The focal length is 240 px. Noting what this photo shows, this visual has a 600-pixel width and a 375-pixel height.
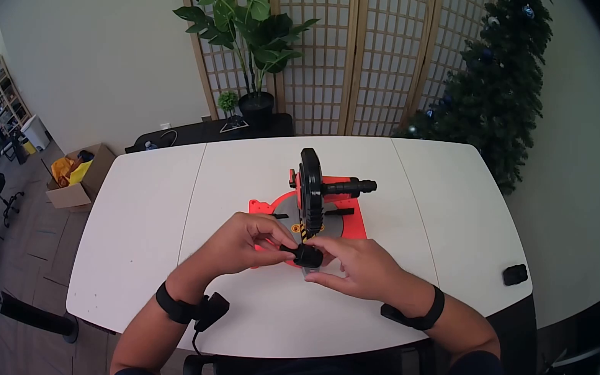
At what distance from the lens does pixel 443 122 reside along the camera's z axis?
0.934m

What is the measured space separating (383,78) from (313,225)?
3.738 ft

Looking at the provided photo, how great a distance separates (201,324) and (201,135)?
1.178 meters

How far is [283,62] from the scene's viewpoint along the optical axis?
1063 millimetres

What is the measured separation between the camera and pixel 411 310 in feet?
0.842

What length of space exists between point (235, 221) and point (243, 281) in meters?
0.203

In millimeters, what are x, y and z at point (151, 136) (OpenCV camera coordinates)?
(-907, -333, 1221)

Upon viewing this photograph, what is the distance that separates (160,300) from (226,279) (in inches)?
7.28

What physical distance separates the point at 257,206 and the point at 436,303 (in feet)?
1.316

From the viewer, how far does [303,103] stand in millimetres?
1286

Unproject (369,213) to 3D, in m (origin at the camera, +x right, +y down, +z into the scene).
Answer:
(0.164, 0.059, 0.533)

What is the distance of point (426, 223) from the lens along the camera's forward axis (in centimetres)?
53.7

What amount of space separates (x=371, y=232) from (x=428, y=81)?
117.4 cm

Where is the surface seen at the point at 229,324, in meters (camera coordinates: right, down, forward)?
(-0.131, 0.258, 0.375)

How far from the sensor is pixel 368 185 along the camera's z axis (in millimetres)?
328

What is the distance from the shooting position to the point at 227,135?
48.88 inches

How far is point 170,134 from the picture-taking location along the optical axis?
3.983 feet

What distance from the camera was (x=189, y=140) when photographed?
47.50 inches

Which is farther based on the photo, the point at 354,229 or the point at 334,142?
the point at 334,142
